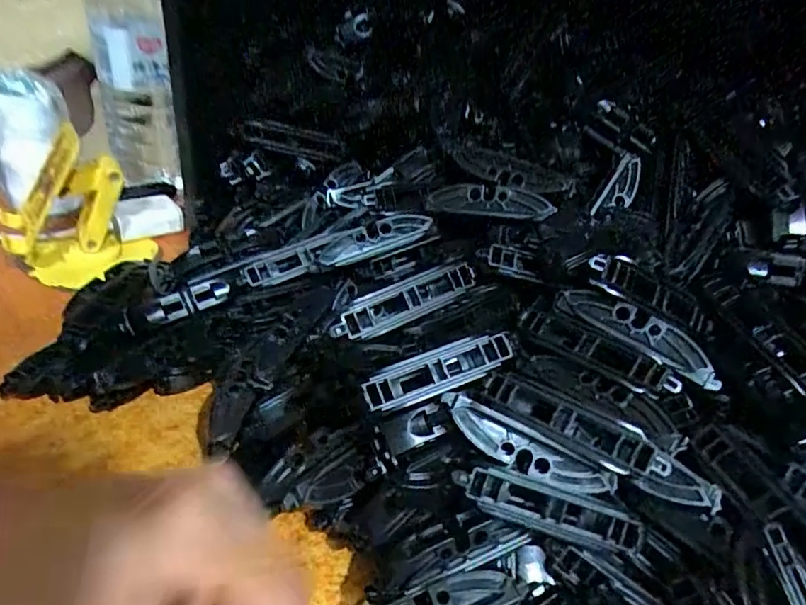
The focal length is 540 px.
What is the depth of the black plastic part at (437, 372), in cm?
25.1
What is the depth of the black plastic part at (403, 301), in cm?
26.7
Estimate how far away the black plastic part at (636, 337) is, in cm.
26.2
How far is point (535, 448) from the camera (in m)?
0.23
